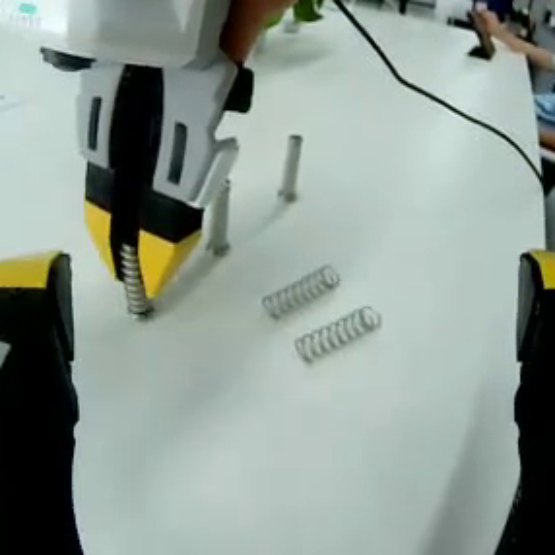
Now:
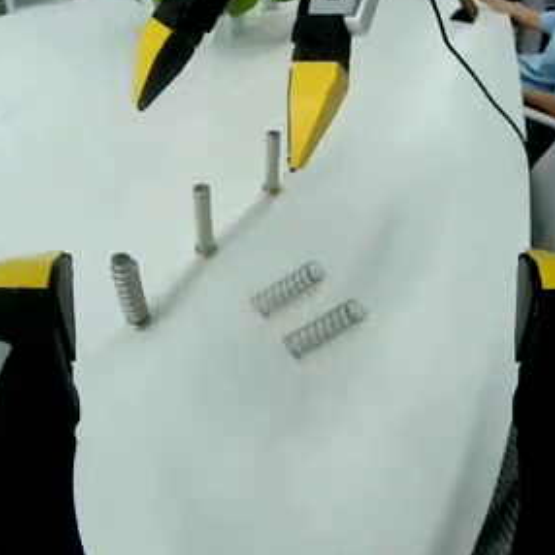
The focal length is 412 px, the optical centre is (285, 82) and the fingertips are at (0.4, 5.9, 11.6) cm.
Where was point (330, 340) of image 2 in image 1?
[343, 346]
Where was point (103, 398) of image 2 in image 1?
[99, 389]
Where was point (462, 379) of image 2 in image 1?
[468, 384]
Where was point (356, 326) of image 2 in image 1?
[370, 334]
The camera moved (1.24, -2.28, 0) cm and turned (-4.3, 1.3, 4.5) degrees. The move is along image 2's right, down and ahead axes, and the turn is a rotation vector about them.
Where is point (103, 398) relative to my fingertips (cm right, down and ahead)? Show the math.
Same point in image 1: (99, 389)
Lens distortion: too large to triangulate
Depth ≈ 15.7 cm
Right of the camera ≈ -9.9 cm
Down from the camera ≈ 17.2 cm
From the fingertips = (right, down, depth) − fingertips = (-9.9, 17.2, 15.7) − (0.4, 5.9, 11.6) = (-10.3, 11.3, 4.1) cm
Is that point where the fingertips would close? no
